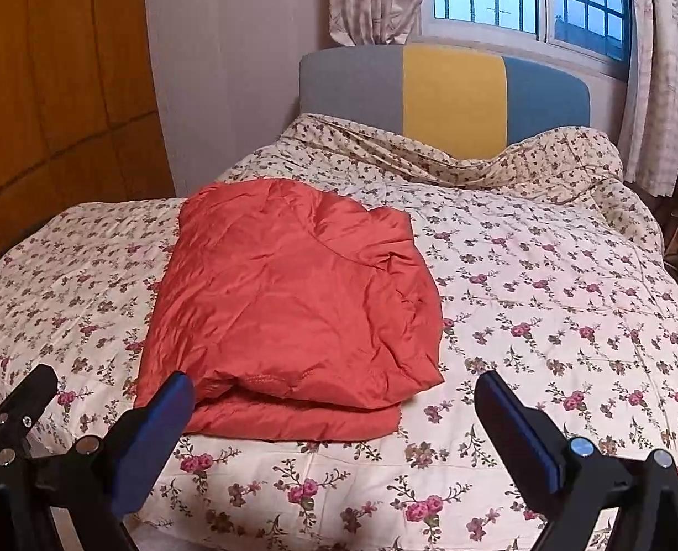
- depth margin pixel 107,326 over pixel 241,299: 11 cm
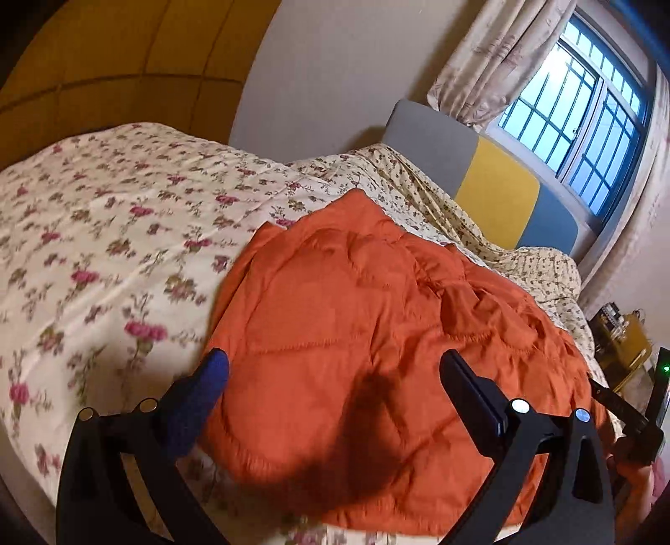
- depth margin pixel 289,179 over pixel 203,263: 21 cm
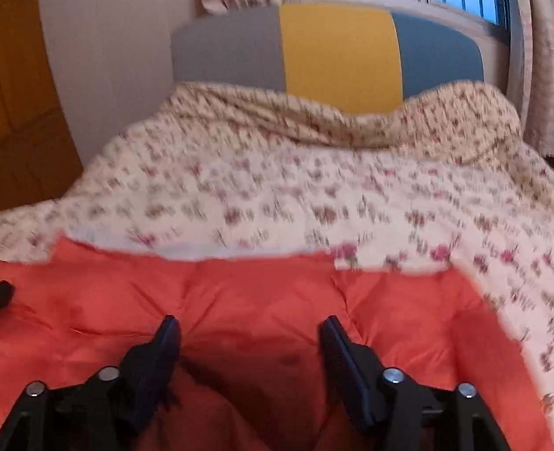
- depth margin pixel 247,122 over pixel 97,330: 70 cm
